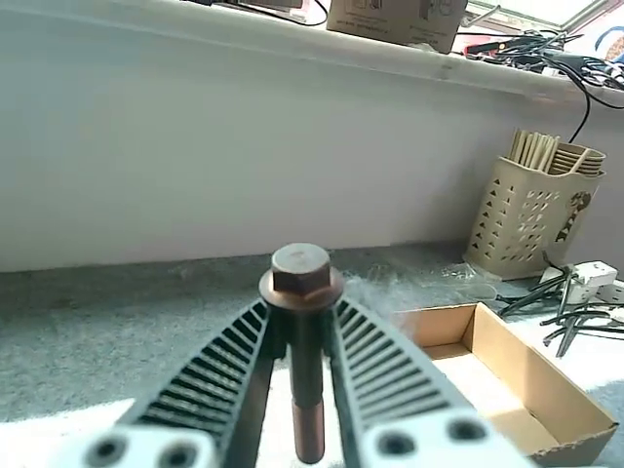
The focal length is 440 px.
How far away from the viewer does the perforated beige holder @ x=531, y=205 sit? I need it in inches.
The depth is 21.4in.

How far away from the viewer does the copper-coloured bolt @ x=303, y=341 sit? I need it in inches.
The depth is 4.5in.

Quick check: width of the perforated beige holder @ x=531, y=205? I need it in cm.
It's about 13.6cm across.

